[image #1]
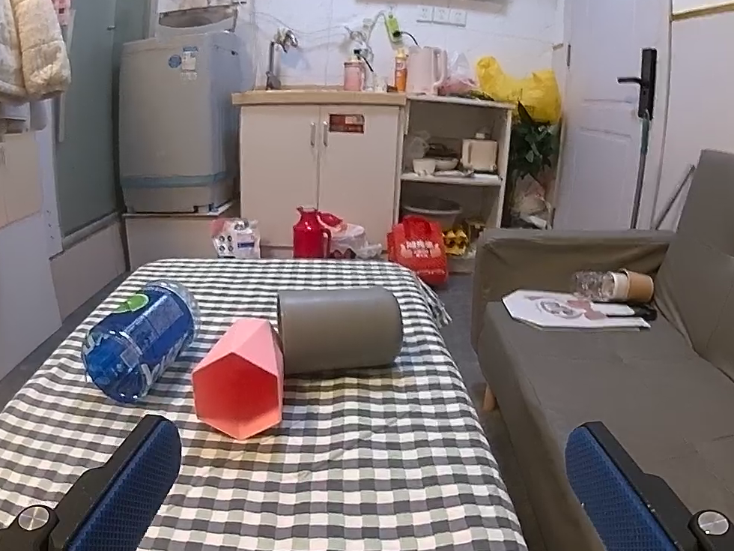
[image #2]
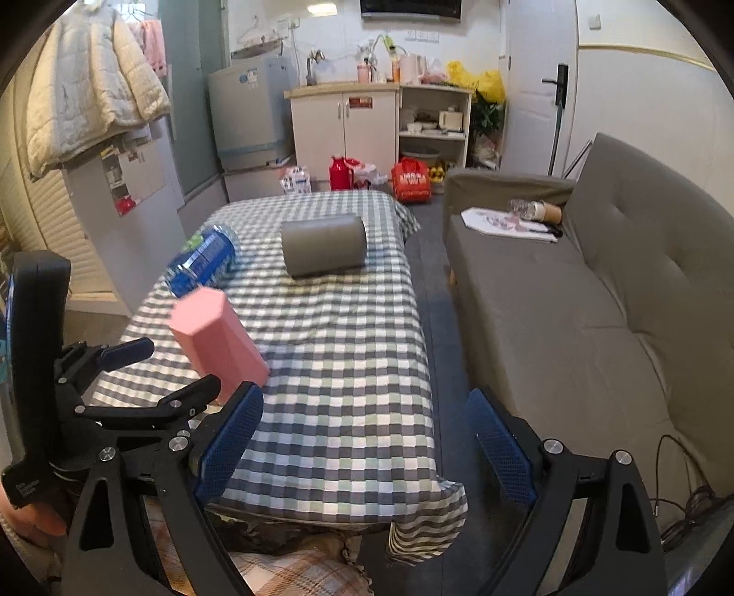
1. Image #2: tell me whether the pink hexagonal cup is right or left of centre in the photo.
Left
